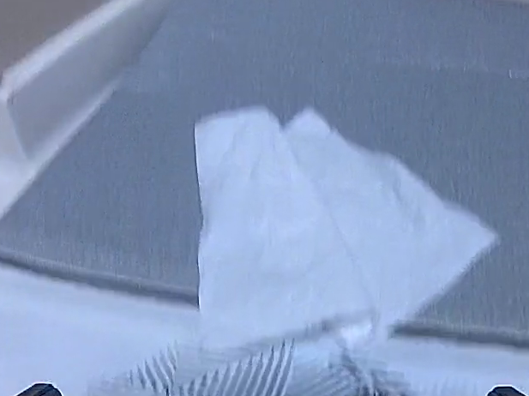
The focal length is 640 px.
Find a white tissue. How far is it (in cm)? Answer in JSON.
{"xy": [323, 232], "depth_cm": 26.4}
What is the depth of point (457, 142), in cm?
31.4
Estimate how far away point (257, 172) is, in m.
0.29
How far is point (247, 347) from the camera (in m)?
0.23
